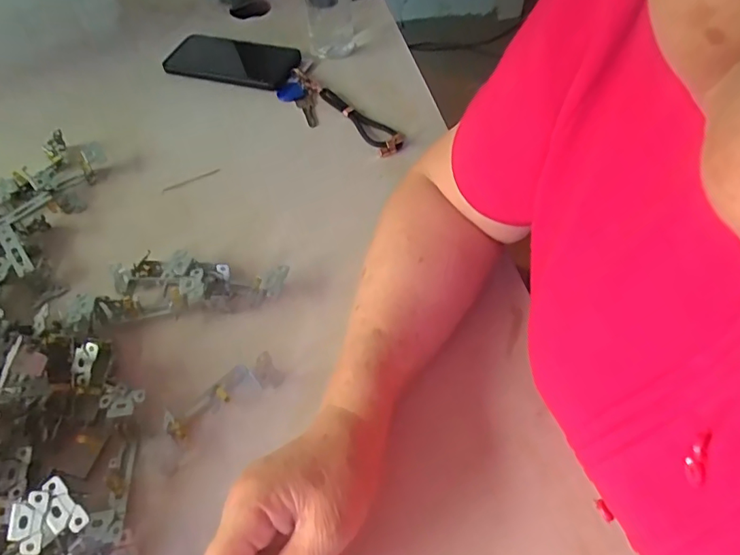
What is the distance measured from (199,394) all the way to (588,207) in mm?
305

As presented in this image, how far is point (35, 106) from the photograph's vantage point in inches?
28.00

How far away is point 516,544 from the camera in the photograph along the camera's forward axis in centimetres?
34.0

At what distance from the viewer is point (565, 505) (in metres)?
0.352

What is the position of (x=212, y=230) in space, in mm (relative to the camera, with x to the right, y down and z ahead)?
(-150, -45, 499)

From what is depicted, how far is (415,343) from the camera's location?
37.7cm

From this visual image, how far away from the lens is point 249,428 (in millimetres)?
394

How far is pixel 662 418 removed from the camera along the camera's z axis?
23.9 centimetres

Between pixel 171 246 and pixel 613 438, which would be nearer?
pixel 613 438

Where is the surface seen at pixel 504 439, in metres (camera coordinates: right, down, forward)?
(0.097, 0.118, 0.379)

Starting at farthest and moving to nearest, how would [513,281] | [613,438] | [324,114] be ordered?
[324,114]
[513,281]
[613,438]

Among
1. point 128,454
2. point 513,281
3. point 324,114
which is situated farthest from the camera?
point 324,114

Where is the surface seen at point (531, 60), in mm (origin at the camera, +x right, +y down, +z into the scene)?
(87, -117, 282)

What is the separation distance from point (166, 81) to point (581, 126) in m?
0.576

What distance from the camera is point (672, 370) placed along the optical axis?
0.234 meters

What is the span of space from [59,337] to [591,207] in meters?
0.391

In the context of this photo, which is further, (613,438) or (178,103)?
(178,103)

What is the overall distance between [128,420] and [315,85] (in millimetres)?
441

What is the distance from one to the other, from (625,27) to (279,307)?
321mm

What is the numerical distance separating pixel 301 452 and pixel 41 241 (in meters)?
0.362

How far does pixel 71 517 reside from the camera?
0.961ft

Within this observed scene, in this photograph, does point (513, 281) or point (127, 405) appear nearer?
point (127, 405)

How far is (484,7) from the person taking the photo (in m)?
2.001
